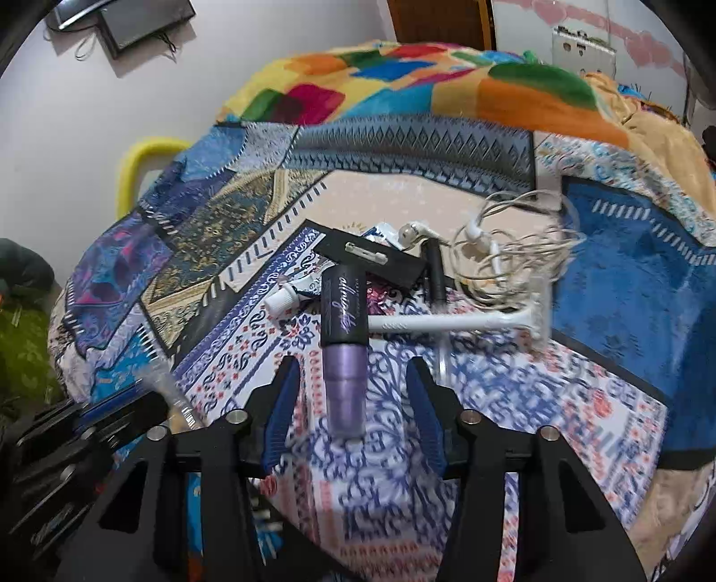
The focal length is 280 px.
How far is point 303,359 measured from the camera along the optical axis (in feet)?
0.53

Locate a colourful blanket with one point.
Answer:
(402, 84)

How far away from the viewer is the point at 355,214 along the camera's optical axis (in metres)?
0.22

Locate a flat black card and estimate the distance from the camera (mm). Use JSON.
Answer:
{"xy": [376, 258], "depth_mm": 167}

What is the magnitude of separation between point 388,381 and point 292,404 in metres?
0.06

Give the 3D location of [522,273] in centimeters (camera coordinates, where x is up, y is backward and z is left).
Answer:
(1.4, -14.8, -10.7)

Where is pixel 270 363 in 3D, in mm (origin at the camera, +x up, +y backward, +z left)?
(-42, -164, 49)

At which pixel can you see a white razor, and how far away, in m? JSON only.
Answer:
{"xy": [451, 322], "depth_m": 0.131}

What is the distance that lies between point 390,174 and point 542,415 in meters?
0.30

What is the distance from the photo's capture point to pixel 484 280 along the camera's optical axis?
154 mm

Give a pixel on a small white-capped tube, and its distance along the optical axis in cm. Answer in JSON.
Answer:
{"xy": [291, 295], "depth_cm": 17.0}

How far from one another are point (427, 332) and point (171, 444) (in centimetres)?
12.4

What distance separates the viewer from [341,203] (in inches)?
8.97

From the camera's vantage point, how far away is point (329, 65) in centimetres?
44.8

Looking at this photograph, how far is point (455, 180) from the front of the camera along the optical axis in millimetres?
274

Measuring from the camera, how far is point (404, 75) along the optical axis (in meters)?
0.38

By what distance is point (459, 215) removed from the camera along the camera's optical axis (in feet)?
0.62

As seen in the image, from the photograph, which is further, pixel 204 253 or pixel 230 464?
pixel 204 253

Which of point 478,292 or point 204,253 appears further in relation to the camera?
point 204,253

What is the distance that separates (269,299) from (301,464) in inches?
3.96

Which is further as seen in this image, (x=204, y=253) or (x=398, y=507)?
(x=204, y=253)
